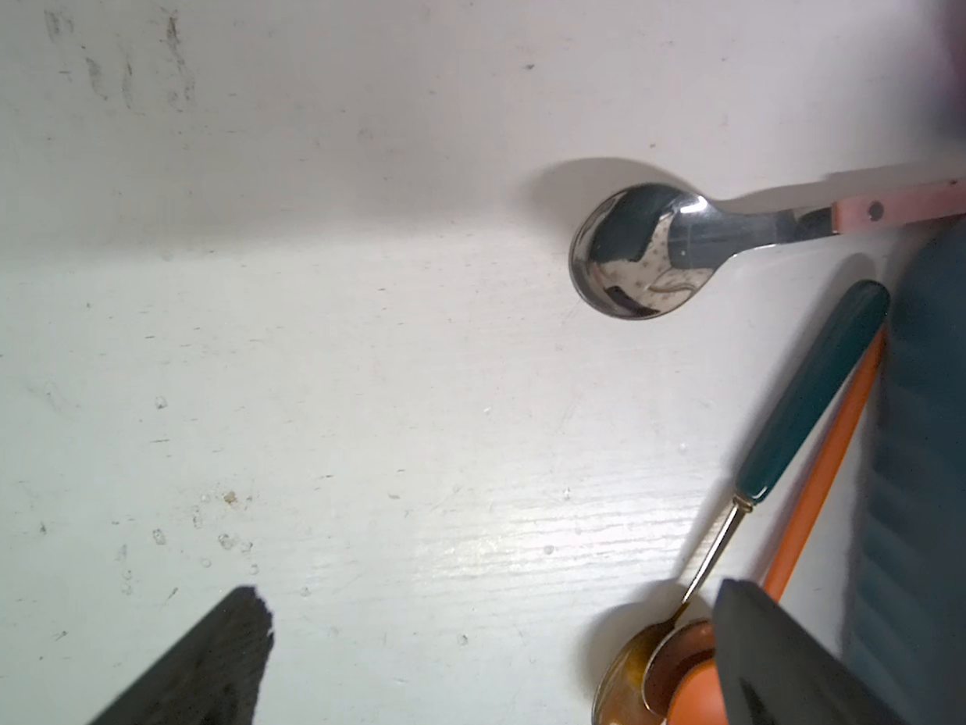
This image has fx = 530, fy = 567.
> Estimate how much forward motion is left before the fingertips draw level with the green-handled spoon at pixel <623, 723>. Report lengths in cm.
roughly 5.0 cm
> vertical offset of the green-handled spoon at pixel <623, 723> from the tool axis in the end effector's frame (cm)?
13.2 cm down
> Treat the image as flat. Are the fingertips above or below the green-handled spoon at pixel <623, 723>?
above
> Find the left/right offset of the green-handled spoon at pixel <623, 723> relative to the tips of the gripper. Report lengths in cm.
4.7 cm right
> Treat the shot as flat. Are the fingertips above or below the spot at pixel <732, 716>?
above
